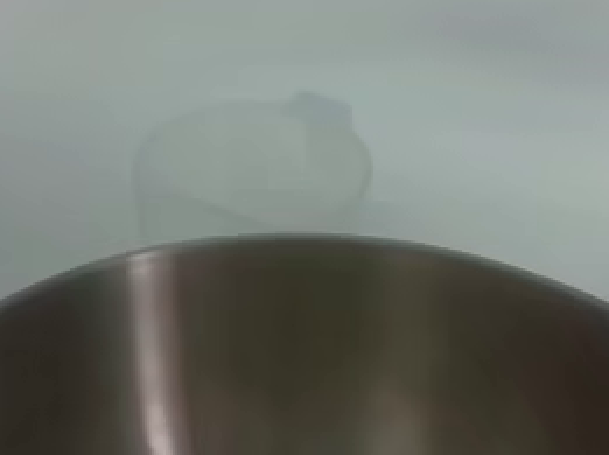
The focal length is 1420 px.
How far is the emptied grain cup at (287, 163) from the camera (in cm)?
56.0
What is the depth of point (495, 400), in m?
0.375
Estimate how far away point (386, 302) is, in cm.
38.1
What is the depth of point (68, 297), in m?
0.362
